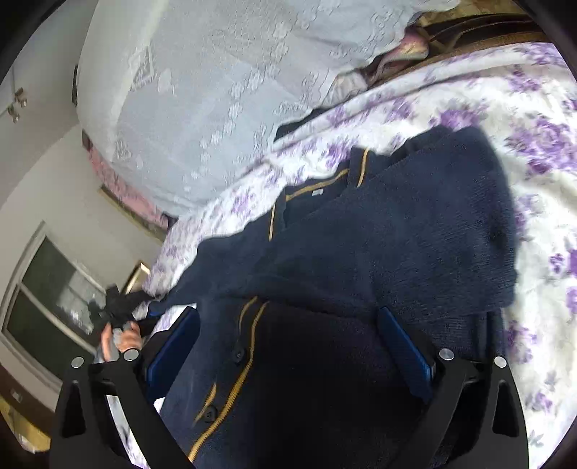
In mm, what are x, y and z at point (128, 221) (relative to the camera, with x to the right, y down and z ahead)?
(-1341, -197, 1484)

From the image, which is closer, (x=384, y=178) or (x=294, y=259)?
(x=384, y=178)

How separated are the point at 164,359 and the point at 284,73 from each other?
54.6 centimetres

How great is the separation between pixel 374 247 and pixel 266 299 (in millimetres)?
94

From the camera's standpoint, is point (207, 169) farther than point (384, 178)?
Yes

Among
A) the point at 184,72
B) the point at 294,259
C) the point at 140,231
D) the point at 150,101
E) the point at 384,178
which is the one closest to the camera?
the point at 384,178

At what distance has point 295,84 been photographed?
0.413m

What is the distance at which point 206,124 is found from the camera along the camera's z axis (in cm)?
57.2

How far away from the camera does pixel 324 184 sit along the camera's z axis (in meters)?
0.258

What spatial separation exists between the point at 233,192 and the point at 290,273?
0.385 meters

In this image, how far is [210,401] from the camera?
0.143m

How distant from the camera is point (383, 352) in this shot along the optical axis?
0.313ft

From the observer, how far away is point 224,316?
0.721ft

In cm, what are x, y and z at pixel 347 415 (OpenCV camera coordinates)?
(2.8, 8.4, 8.3)

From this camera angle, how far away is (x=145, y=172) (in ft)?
2.706

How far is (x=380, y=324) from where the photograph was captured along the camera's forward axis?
10.3cm

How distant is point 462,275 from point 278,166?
360mm

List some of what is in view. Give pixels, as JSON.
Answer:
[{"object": "floral sheet", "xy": [541, 152]}]
